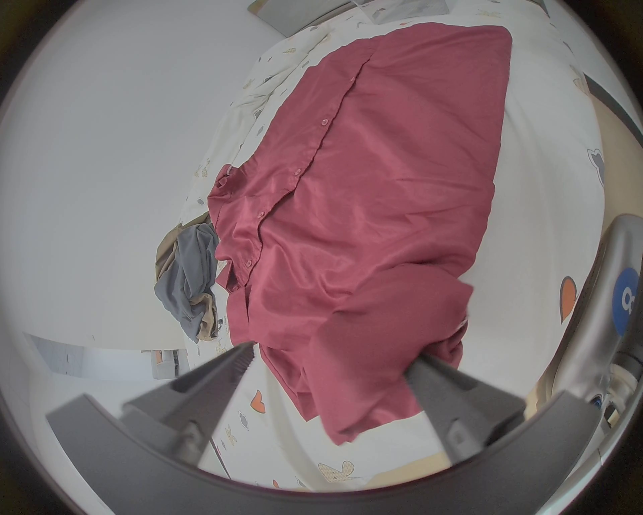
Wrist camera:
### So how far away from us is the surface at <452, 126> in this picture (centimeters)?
11.0 centimeters.

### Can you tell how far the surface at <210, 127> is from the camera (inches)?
30.3 inches.

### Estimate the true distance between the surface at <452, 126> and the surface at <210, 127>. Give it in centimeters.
121.4 centimeters.

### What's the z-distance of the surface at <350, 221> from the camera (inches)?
6.8 inches.

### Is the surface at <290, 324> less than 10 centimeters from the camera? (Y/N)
N.

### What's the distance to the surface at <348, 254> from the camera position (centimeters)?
16.9 centimeters.

